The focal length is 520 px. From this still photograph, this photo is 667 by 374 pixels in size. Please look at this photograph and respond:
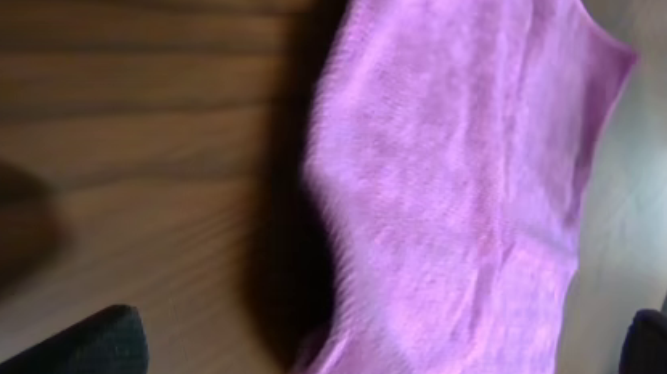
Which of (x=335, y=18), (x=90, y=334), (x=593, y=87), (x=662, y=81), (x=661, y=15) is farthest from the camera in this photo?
(x=662, y=81)

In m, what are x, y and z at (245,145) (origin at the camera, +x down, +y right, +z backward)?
(-0.012, -0.024, -0.146)

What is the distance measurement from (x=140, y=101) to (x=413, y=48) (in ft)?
0.365

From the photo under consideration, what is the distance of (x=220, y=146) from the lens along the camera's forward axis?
140mm

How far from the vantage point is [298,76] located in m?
0.157

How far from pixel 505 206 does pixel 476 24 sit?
10.1 cm

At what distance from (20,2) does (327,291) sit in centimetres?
12.1

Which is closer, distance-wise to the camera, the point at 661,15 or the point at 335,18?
the point at 335,18

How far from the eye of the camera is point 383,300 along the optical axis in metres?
0.198

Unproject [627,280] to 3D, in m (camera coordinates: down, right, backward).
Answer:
(0.109, 0.341, -0.585)

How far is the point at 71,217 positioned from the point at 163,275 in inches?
1.08

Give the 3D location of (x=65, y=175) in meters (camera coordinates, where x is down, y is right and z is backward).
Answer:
(-0.003, -0.055, -0.112)

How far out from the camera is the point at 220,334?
0.489ft

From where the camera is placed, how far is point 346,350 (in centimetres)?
17.3

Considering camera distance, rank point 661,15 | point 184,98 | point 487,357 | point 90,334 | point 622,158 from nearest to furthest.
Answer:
point 90,334 → point 184,98 → point 487,357 → point 622,158 → point 661,15

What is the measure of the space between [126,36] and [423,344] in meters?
0.171

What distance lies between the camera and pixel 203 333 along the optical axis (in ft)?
0.475

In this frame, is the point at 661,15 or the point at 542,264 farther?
the point at 661,15

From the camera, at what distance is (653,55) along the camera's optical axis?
587 mm

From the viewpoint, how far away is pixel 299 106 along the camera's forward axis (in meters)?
0.160

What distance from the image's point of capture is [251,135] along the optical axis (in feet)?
0.483

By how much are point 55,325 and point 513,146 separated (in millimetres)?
234

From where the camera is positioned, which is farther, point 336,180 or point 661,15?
point 661,15
